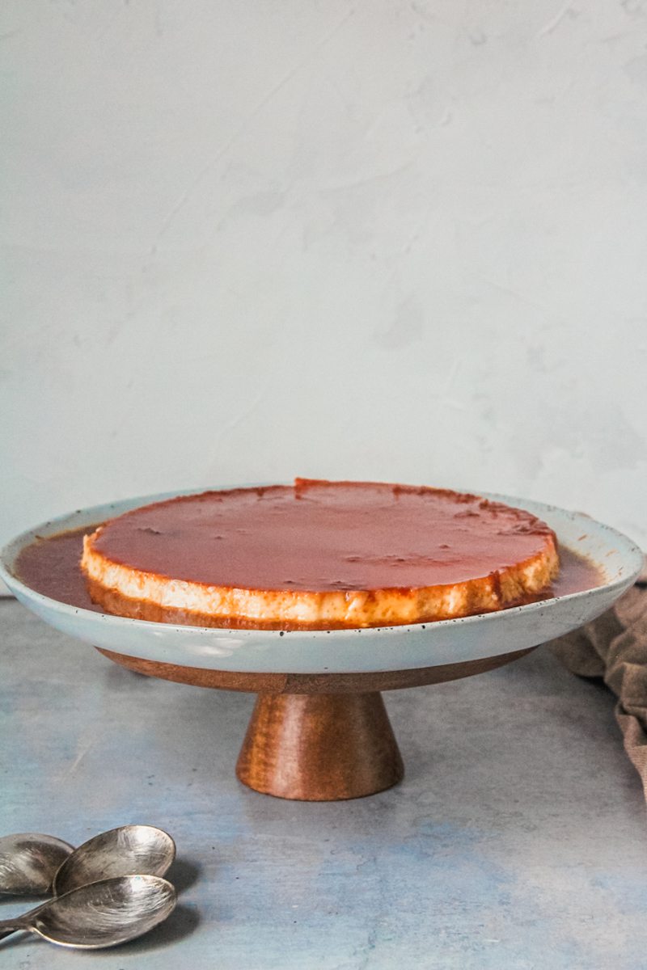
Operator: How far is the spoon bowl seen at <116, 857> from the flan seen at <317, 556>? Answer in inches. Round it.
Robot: roughly 6 inches
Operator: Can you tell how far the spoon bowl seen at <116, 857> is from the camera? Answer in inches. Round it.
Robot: roughly 28 inches
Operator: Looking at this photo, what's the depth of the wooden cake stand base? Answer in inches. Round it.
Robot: roughly 31 inches
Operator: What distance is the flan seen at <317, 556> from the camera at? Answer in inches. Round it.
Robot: roughly 30 inches
